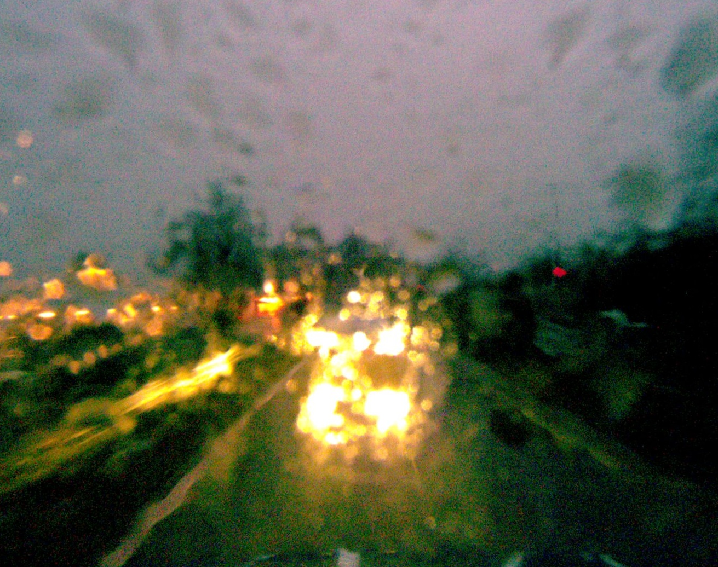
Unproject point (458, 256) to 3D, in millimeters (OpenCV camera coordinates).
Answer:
(3868, -1053, 19751)

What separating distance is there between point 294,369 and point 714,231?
10.1 meters

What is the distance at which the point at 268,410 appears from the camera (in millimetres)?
7828

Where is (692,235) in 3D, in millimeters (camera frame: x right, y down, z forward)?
(2957, -424, 4498)

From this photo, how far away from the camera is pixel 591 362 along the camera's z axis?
679 cm

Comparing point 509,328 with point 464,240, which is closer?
point 509,328

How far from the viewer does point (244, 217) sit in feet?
66.5

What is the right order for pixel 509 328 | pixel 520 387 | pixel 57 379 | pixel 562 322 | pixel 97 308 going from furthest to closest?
pixel 97 308 → pixel 562 322 → pixel 57 379 → pixel 509 328 → pixel 520 387

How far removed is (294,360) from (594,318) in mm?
16780

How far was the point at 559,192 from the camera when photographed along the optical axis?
3053cm

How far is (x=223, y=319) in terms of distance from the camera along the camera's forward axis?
64.8ft

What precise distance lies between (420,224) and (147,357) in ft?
138

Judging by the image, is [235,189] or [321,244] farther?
[321,244]

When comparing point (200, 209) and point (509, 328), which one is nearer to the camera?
point (509, 328)

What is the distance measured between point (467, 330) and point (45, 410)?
15.4 meters

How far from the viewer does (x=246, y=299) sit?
1928 centimetres

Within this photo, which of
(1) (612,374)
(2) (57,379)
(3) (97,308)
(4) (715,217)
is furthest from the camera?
(3) (97,308)

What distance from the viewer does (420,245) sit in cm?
6274

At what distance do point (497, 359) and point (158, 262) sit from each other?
13.5m

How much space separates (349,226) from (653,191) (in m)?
40.4

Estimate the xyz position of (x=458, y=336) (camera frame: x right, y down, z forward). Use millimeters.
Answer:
(3618, 1935, 18200)

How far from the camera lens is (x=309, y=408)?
7810 mm

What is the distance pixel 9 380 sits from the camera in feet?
62.1
